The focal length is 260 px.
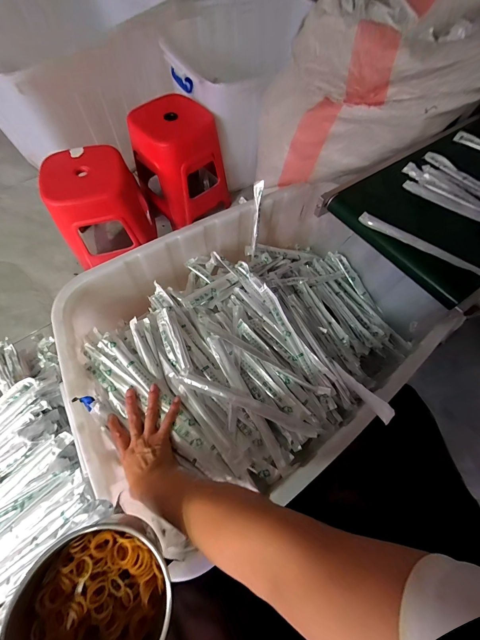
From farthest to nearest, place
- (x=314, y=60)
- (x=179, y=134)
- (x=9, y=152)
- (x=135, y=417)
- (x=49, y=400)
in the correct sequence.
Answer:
(x=9, y=152)
(x=179, y=134)
(x=314, y=60)
(x=49, y=400)
(x=135, y=417)

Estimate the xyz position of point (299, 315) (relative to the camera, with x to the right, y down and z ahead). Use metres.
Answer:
(0.133, -0.010, 0.594)

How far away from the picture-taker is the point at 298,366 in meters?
0.53

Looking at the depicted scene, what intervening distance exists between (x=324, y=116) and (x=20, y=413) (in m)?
0.94

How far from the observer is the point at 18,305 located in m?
0.96

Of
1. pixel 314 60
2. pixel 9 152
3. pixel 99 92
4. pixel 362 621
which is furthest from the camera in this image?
pixel 9 152

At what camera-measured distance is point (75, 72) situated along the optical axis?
0.86 meters

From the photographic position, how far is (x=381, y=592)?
0.567ft

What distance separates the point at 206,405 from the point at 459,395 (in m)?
0.87

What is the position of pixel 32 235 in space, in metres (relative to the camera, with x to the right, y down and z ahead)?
(-0.855, -0.348, 1.087)

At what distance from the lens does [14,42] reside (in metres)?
1.05

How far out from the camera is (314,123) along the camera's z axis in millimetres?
706

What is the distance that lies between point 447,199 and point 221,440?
0.67 metres

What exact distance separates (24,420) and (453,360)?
46.35 inches

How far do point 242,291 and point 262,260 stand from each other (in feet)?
0.44

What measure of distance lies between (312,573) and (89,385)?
1.401ft

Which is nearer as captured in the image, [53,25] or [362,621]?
[362,621]

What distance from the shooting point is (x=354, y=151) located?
705 mm

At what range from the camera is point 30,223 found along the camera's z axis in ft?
3.64

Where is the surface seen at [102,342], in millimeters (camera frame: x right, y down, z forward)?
(-250, 40, 479)

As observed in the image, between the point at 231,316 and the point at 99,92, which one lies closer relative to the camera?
the point at 231,316

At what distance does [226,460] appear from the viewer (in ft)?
1.32

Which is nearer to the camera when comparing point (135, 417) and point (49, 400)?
point (135, 417)
